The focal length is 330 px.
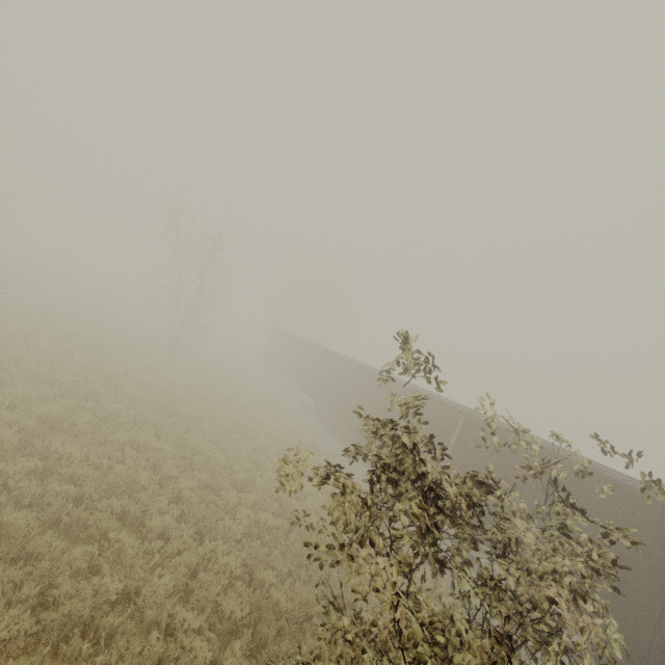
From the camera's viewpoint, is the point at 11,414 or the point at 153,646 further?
the point at 11,414

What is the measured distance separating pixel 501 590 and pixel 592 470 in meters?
8.15

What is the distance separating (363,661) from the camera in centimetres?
356

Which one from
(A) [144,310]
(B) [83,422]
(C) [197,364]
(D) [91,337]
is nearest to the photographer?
(B) [83,422]

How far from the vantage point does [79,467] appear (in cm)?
767

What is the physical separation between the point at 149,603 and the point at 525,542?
241 inches

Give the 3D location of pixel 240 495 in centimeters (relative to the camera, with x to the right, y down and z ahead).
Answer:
(-271, 480, 981)

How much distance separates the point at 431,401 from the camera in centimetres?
1491

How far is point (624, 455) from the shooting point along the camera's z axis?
4.61 m

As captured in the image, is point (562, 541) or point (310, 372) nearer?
point (562, 541)

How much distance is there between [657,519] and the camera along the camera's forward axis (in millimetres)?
7988

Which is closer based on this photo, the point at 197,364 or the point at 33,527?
the point at 33,527

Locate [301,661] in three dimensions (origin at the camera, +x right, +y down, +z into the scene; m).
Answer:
(-0.39, 4.19, 4.24)

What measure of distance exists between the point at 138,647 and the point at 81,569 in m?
1.93

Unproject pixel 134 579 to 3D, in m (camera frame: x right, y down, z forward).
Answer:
(-3.47, 4.32, 5.82)

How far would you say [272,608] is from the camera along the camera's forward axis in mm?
6605

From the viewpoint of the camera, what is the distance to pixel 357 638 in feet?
11.5

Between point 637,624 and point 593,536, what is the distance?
1750 mm

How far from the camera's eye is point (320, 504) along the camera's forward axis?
12031 mm

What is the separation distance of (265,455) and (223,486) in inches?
151

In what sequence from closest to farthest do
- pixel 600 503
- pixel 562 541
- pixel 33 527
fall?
1. pixel 562 541
2. pixel 33 527
3. pixel 600 503

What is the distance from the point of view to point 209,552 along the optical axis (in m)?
7.56
